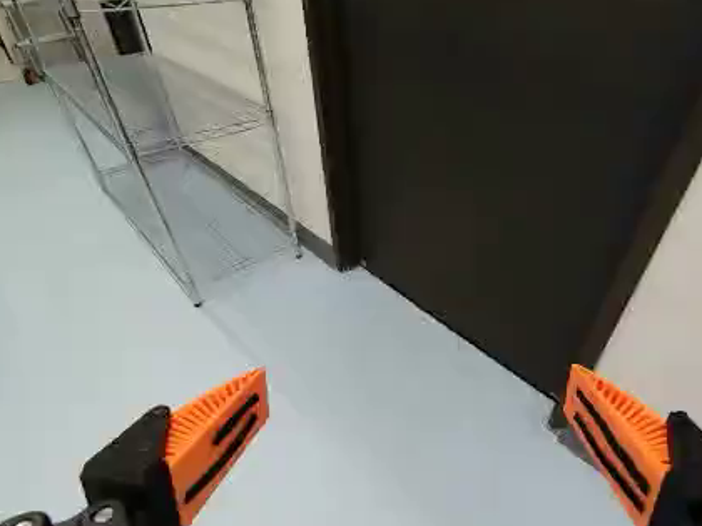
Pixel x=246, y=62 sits 1313 mm from the camera.
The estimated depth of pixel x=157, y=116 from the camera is 1250 mm.
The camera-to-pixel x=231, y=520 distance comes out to 840 mm.
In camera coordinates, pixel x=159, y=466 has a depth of 122 mm.
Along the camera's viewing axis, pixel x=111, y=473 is 121 mm out.
